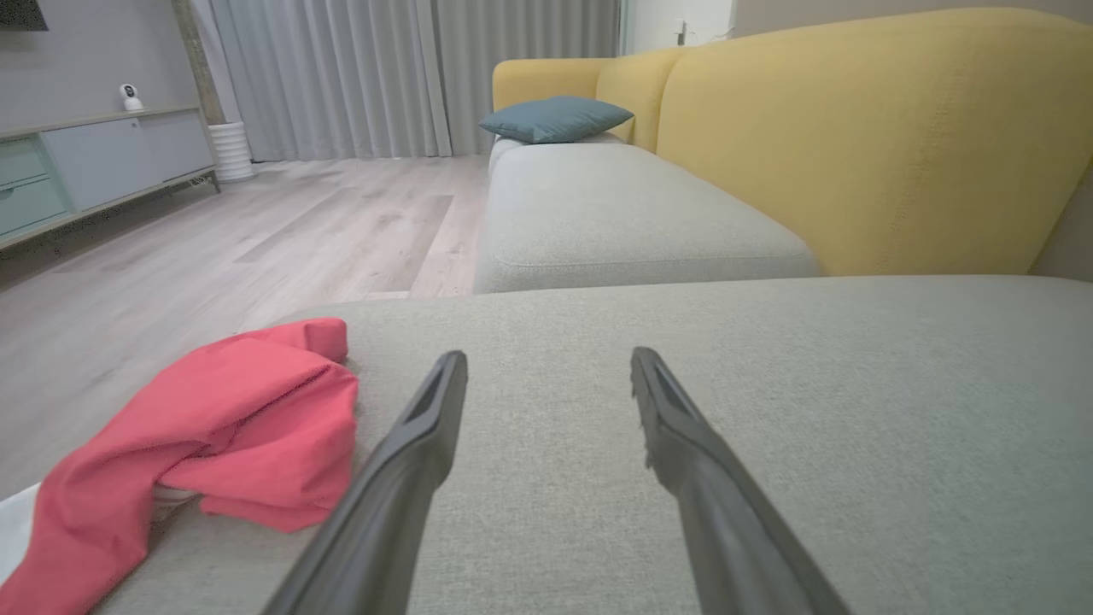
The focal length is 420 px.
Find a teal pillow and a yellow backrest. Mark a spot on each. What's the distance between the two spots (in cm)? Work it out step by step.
Teal pillow: pixel (564, 118), depth ≈ 159.2 cm
Yellow backrest: pixel (893, 129), depth ≈ 56.6 cm
Difference across the image ≈ 67.0 cm
Depth difference = 159.2 - 56.6 = 102.6 cm
Straight-line distance = √(difference across the image² + depth difference²) = √(67.0² + 102.6²) = 122.5 cm
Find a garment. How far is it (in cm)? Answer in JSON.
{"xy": [233, 432], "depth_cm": 22.6}
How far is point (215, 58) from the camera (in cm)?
292.4
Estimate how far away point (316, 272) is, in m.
1.435
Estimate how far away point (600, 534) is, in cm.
21.0
